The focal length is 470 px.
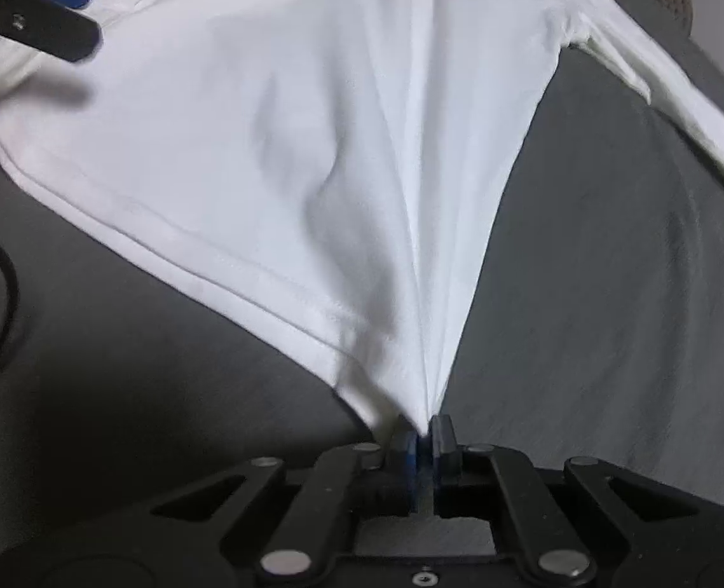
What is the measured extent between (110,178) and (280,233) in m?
0.08

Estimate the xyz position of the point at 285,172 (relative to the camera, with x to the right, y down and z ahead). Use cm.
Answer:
(-3.3, -5.1, 19.3)

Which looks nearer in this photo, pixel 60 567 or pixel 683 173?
pixel 60 567

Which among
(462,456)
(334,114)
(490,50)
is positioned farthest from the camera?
(490,50)

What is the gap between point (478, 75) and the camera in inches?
9.96

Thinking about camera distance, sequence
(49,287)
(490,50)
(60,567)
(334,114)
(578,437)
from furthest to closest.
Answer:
(490,50), (334,114), (578,437), (49,287), (60,567)

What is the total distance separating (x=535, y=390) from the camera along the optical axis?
183mm

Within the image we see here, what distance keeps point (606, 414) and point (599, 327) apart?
43mm

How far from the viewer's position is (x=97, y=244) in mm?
161

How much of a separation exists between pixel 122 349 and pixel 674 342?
0.857ft

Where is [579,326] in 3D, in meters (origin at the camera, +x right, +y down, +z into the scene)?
(0.100, 0.015, 0.201)

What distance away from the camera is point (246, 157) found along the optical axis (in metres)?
0.19

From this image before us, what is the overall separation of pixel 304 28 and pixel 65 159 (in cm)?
14.6

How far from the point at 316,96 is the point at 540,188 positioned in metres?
0.12

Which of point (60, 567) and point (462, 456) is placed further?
point (462, 456)

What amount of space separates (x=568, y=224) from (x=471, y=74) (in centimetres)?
10.7

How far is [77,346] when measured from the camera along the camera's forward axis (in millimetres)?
145

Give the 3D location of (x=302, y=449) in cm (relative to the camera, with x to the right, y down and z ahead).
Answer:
(-2.1, 5.2, 15.2)

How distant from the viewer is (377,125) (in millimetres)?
210

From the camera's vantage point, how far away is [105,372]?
144 millimetres

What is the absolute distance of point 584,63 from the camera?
305 mm

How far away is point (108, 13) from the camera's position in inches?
8.33

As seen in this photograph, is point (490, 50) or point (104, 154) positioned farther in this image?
point (490, 50)
